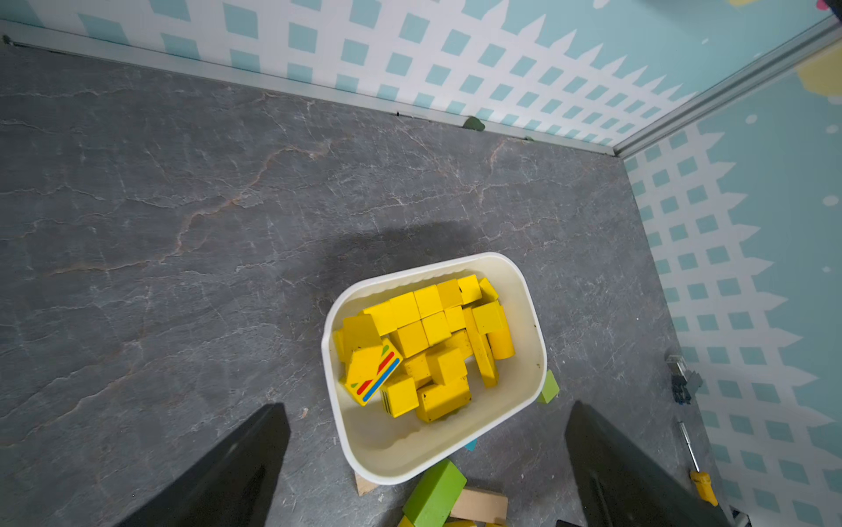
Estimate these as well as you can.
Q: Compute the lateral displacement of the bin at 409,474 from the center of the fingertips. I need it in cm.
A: Roughly 1.3 cm to the left for the bin at 409,474.
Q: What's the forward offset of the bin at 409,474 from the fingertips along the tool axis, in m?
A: Roughly 0.080 m ahead of the tips.
